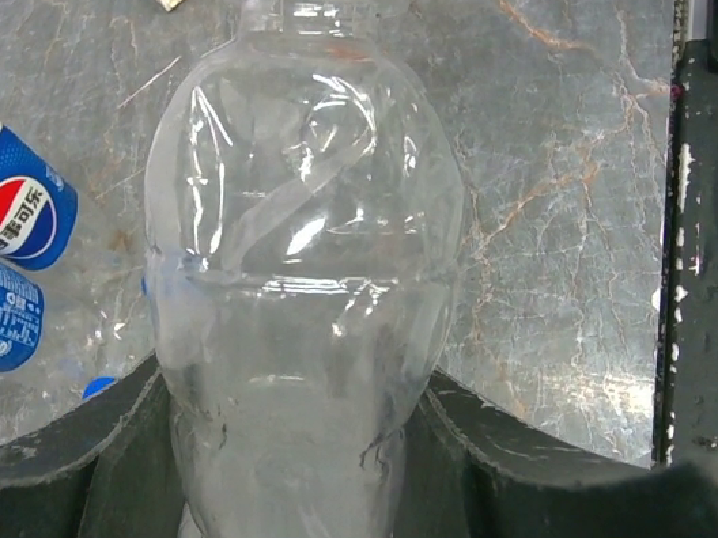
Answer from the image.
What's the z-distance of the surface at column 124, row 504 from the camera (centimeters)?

7.4 centimeters

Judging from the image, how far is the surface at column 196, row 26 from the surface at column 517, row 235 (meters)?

0.333 meters

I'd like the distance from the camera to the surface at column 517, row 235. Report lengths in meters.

0.365 meters

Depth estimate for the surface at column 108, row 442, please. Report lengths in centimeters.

7.6 centimeters

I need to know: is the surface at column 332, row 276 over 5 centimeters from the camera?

Yep

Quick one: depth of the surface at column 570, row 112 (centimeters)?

39.0 centimeters

